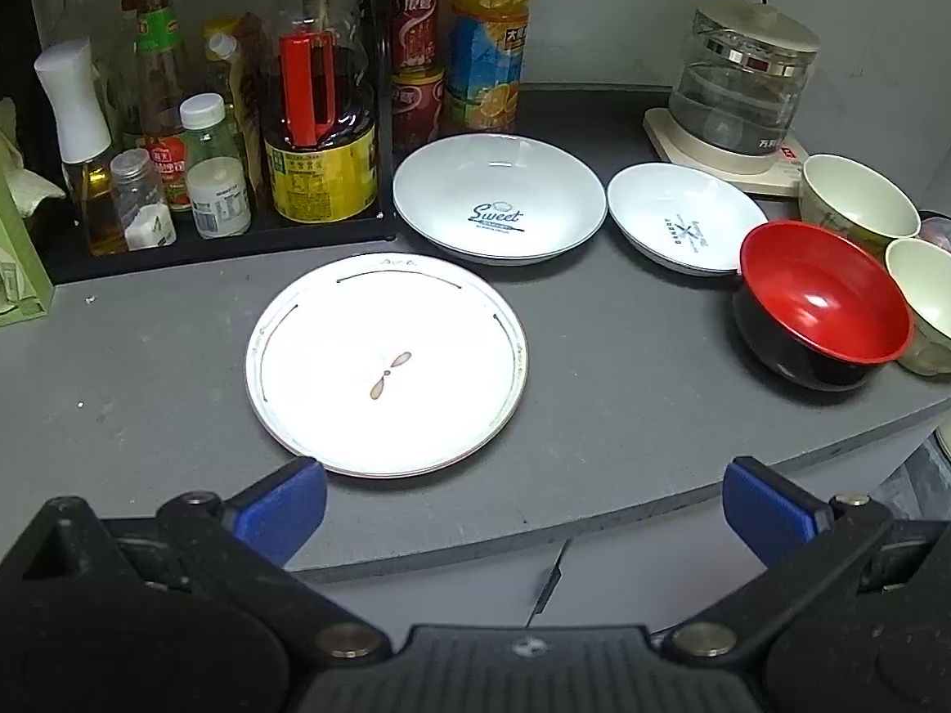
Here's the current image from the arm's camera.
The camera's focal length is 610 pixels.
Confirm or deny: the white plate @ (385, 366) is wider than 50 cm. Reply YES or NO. NO.
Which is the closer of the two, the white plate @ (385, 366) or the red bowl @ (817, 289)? The white plate.
